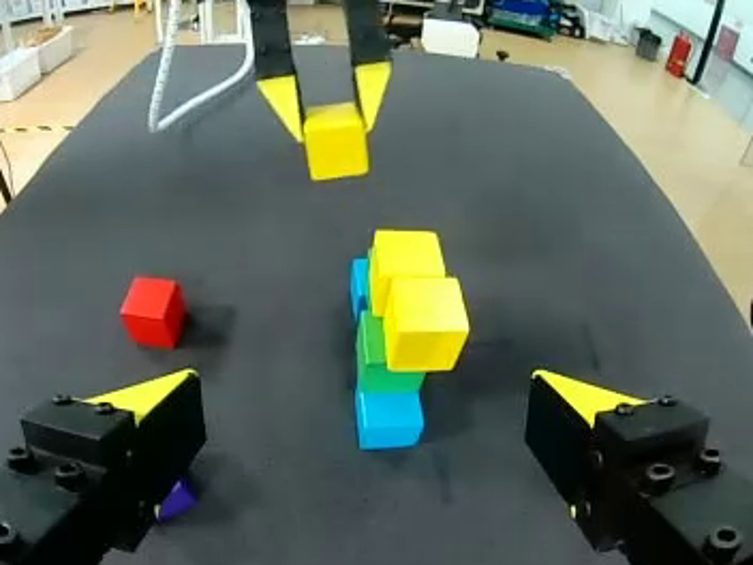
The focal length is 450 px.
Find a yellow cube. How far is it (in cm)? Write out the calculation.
Position in the image: (426, 311)
Endpoints: (425, 279), (425, 371)
Size in the image = 371 - 279 = 92 px
Real size ~ 4.0 cm
Depth = focal length * real size / size in the image = 450 * 4.0 / 92 = 19.6 cm
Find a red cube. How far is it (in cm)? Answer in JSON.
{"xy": [150, 311], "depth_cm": 23.3}
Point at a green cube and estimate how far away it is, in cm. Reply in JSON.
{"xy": [375, 379], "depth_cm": 20.4}
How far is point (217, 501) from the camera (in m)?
0.18
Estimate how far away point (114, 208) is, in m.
0.34
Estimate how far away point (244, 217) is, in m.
0.35
